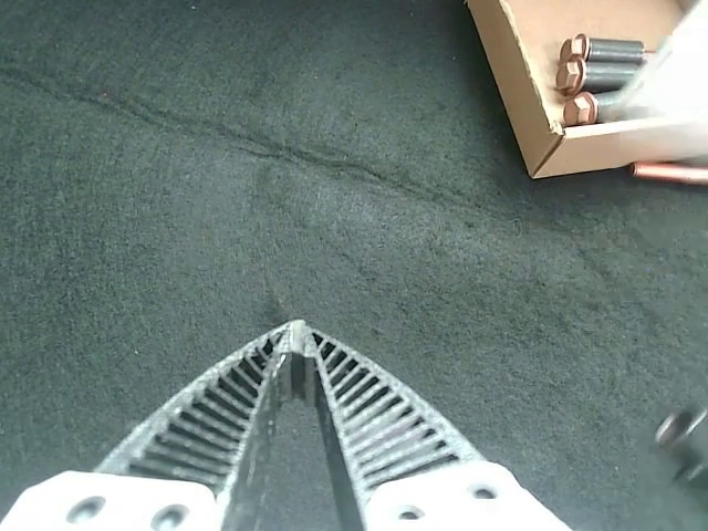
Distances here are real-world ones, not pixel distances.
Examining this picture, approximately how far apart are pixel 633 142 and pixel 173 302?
22.9 cm

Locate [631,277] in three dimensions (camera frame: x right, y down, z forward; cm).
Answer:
(14.4, 1.0, 25.2)

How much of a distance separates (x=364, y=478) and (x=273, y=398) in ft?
0.112

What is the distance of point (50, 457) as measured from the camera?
196 millimetres

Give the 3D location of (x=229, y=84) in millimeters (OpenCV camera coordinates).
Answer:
(-58, -89, 260)

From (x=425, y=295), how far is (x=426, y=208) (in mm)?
45

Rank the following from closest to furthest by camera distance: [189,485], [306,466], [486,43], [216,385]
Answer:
[189,485]
[216,385]
[306,466]
[486,43]

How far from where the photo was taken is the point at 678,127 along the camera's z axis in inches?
9.44

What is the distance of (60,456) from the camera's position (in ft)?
0.643

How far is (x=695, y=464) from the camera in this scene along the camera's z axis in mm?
221

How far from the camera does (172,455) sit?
8.8 centimetres

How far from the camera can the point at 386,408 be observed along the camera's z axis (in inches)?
4.01

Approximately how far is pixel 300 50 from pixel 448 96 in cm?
8.4

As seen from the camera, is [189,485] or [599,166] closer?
[189,485]

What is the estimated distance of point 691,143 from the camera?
258 millimetres

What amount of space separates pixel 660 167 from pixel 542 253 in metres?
0.087

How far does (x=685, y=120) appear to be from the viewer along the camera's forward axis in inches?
9.32

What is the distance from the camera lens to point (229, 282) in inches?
8.76

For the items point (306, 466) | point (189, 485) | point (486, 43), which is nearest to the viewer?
point (189, 485)

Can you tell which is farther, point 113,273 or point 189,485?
point 113,273

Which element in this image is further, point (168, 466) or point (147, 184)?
point (147, 184)

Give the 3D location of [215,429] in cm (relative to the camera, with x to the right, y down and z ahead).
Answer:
(-2.4, 3.2, 9.4)

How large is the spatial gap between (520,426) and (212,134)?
0.645 feet
